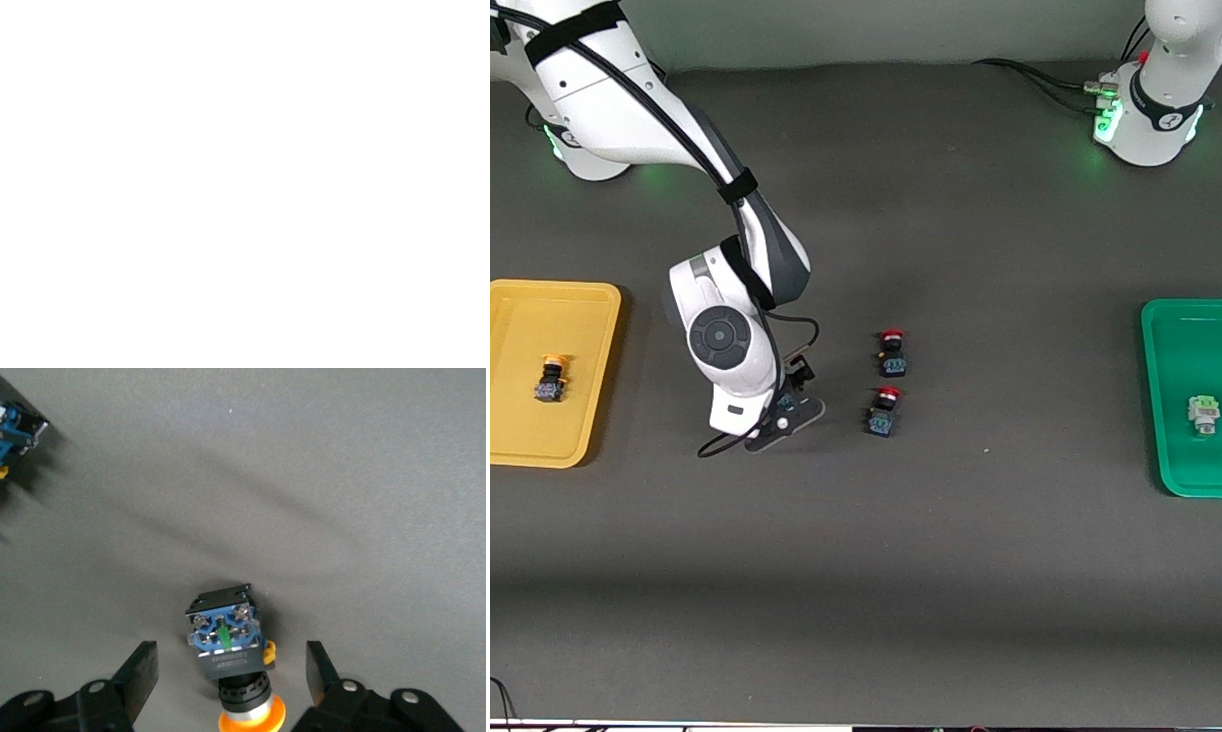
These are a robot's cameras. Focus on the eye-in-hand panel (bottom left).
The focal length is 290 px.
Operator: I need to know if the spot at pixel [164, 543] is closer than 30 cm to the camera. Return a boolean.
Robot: true
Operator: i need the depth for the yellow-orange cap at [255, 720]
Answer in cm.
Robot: 15.8 cm
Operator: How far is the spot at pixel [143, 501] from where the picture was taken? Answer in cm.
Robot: 16.2 cm
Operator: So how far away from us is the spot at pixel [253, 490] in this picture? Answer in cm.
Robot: 15.7 cm
